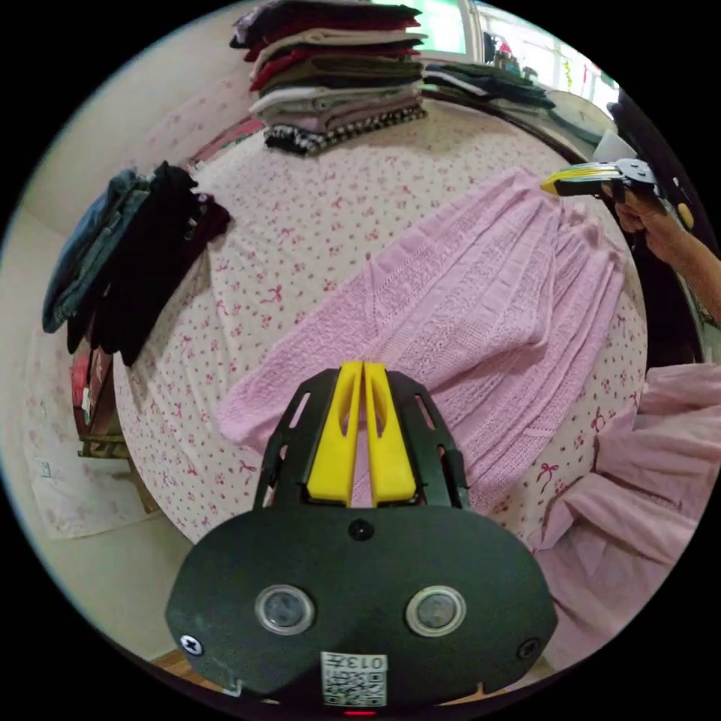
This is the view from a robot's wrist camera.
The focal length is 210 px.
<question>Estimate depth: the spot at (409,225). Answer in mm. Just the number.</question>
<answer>256</answer>
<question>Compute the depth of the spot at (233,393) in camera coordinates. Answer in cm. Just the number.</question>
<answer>23.9</answer>
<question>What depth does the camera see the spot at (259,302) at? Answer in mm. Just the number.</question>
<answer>275</answer>
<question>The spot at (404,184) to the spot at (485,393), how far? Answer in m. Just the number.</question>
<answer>0.350</answer>
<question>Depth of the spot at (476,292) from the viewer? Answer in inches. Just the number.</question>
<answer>7.8</answer>
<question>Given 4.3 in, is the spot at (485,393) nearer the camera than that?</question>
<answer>No</answer>
